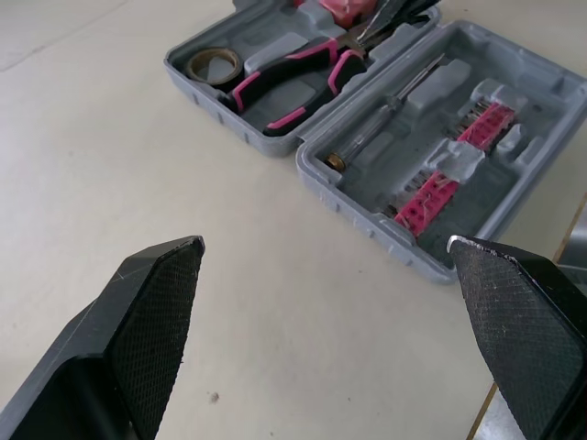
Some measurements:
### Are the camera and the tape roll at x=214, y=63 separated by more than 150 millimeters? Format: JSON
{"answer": true}

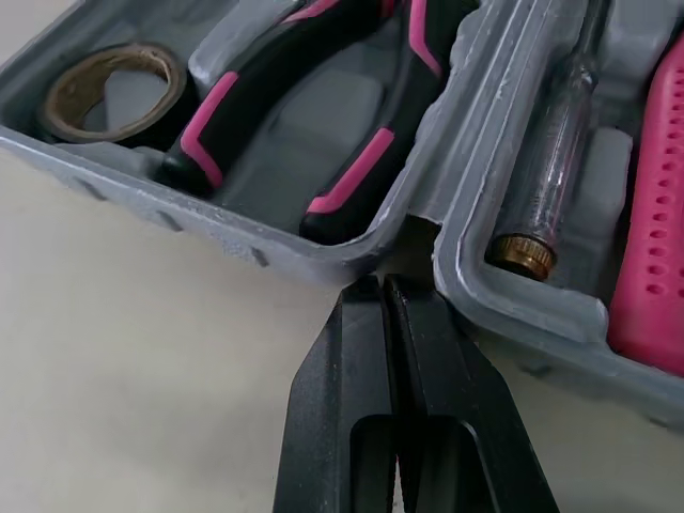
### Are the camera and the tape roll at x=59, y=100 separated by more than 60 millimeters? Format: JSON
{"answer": true}

